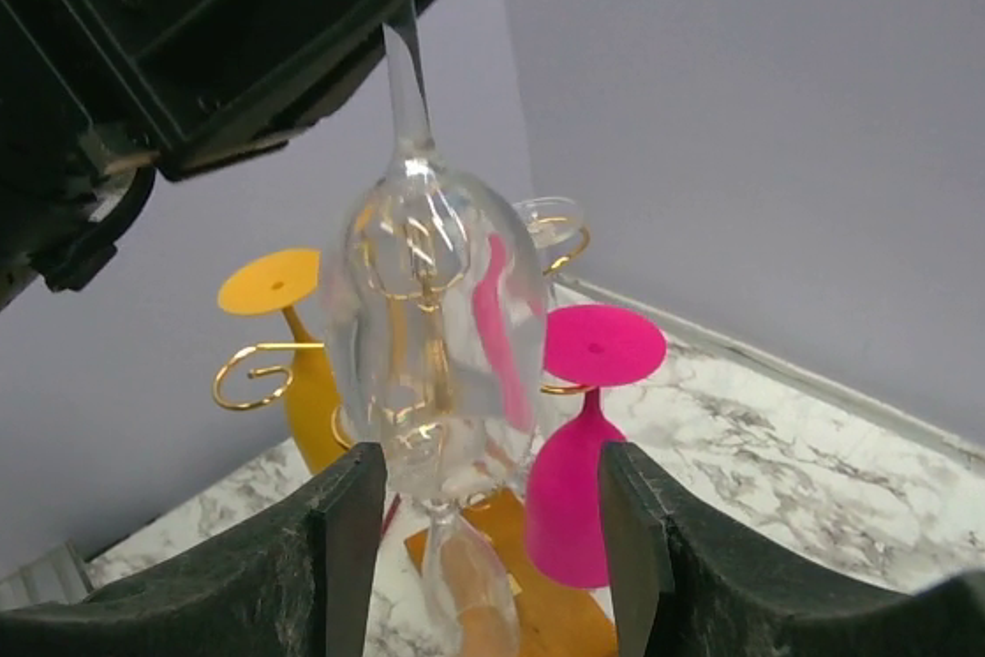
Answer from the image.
the stem at <400, 30> side relative to gripper (left/right)	left
the stem at <400, 30> depth along approach from the jaw tips (millimeters)	89
